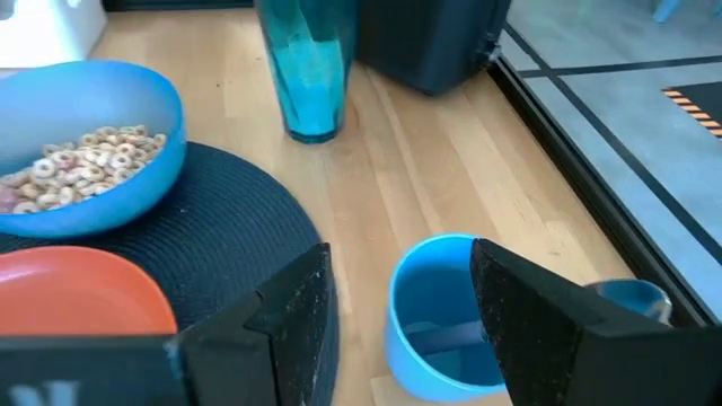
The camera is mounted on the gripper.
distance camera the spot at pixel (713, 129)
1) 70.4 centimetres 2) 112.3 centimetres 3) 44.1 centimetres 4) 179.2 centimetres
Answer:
4
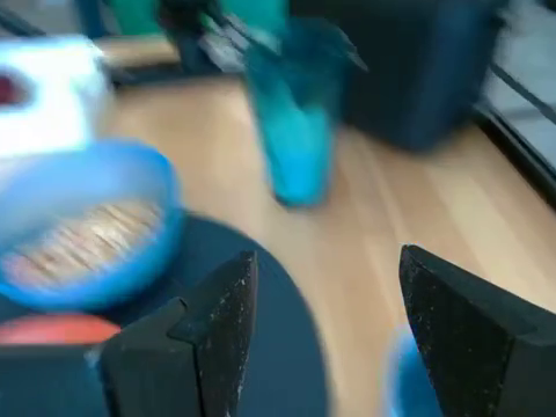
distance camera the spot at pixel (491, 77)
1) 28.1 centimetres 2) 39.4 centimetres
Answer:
2
